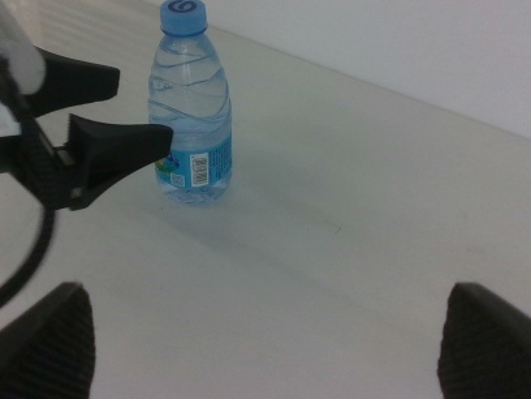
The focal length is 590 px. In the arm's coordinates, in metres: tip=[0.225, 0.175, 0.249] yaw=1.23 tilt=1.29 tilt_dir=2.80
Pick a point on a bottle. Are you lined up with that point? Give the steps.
Bottle: pixel (189, 84)
Spot straight below the gripper: below the image
Error right in the image ≈ -0.040 m
Error up in the image ≈ 0.280 m
Image right, in the arm's axes = (cos(yaw), sin(yaw)) = (cos(1.23), sin(1.23)) = (0.334, 0.942)
Image up, in the arm's axes = (-sin(yaw), cos(yaw)) = (-0.942, 0.334)
Move = error right · image right + error up · image up = -0.040 · (0.334, 0.942) + 0.280 · (-0.942, 0.334) = (-0.277, 0.056) m
Goal = tip + move = (0.225, 0.175) + (-0.277, 0.056) = (-0.052, 0.231) m
Distance to move = √((-0.277)² + 0.056²) = 0.283 m
Lined up (within 0.02 m)? 0.283 ≥ 0.02, so no
